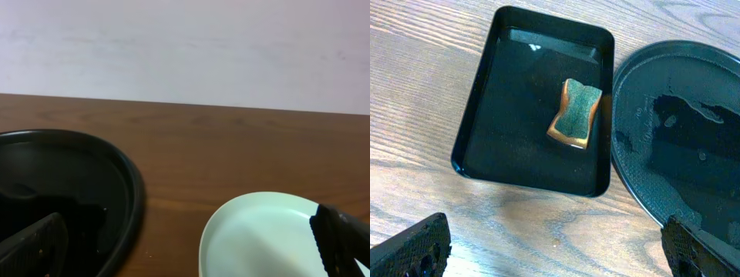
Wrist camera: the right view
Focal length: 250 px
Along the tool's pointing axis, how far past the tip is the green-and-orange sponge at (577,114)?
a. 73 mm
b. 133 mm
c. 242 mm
c.
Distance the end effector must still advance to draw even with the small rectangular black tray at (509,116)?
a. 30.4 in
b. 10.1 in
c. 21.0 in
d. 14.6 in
b.
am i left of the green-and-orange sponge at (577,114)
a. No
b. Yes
b.
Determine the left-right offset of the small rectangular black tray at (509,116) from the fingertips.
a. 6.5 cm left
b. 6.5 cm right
a.
